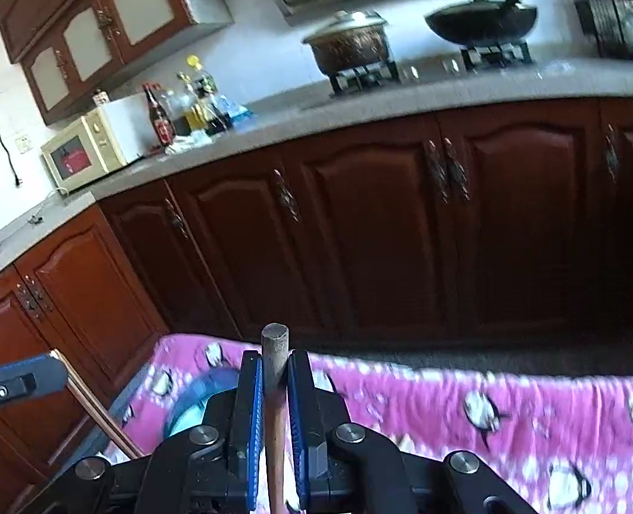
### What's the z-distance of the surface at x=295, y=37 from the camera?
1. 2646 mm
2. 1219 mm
2. 1219 mm

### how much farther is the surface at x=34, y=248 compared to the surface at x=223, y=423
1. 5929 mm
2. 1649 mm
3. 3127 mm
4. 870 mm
4. 870 mm

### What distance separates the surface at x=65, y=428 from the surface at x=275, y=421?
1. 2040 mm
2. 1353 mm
2. 1353 mm

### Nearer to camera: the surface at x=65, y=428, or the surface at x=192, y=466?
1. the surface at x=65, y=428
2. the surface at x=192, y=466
2. the surface at x=192, y=466

